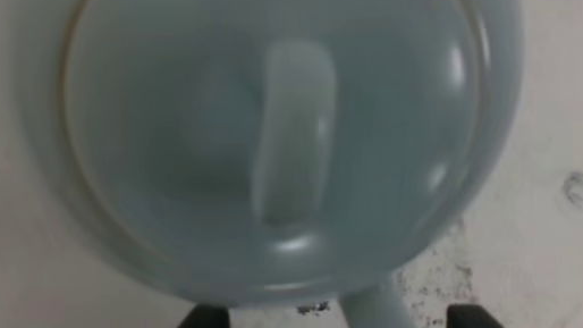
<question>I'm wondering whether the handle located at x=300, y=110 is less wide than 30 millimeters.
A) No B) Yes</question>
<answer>B</answer>
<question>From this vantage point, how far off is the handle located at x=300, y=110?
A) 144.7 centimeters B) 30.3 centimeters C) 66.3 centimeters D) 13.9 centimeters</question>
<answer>D</answer>
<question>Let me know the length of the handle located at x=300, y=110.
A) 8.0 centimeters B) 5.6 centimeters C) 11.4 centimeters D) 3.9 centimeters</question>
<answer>D</answer>
